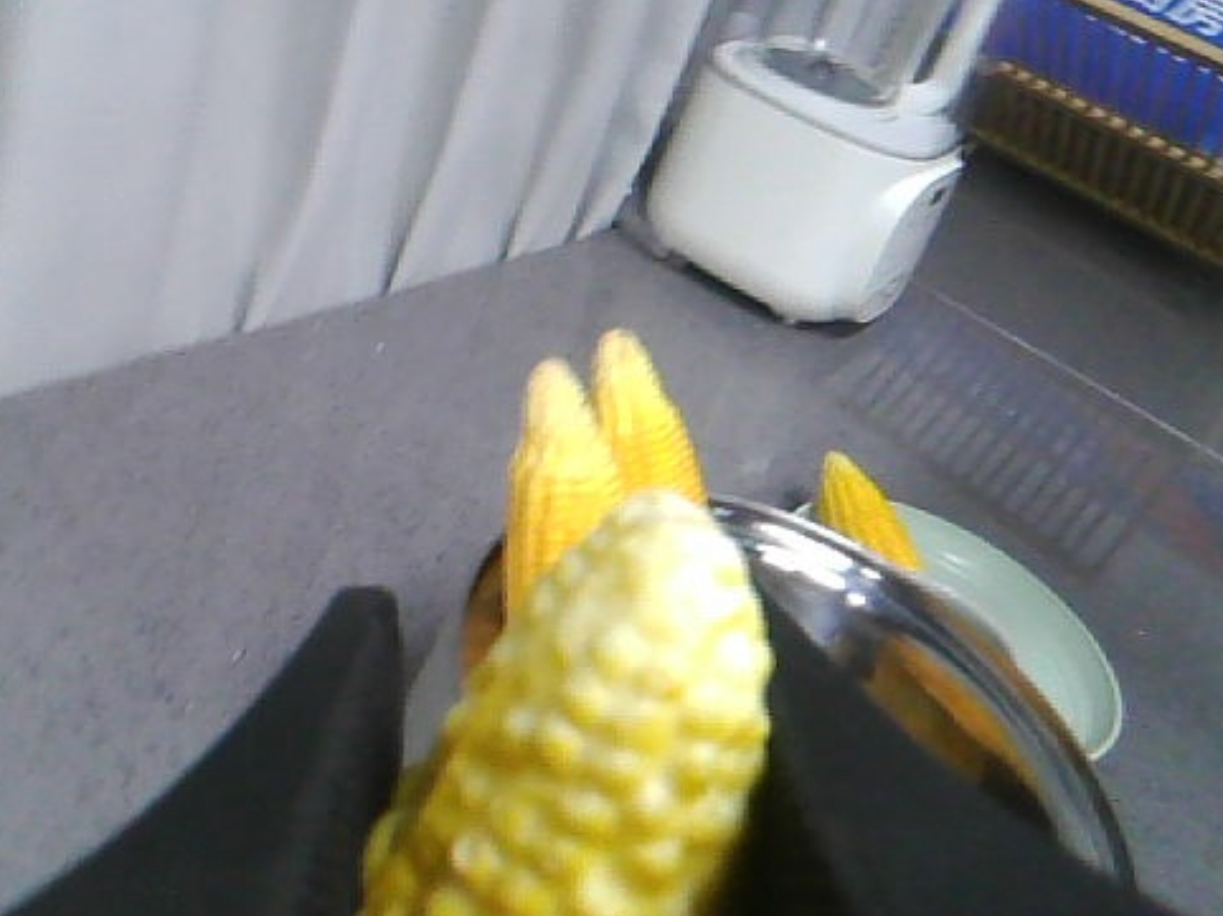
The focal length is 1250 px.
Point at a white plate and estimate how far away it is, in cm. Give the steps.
Pixel: (1046, 638)
Opposite edges: (926, 513), (1121, 727)
Apparent size = sqrt((1121 - 926)**2 + (727 - 513)**2) = 290 px
Actual size ~ 15.9 cm
Distance from the camera = focal length * actual size / apparent size = 1250 * 15.9 / 290 = 68.5 cm
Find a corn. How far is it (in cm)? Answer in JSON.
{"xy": [556, 871], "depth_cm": 7.6}
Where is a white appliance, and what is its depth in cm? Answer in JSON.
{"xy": [810, 163], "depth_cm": 93.8}
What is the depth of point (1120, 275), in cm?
139.4
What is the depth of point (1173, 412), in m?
1.116
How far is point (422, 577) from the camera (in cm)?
62.3
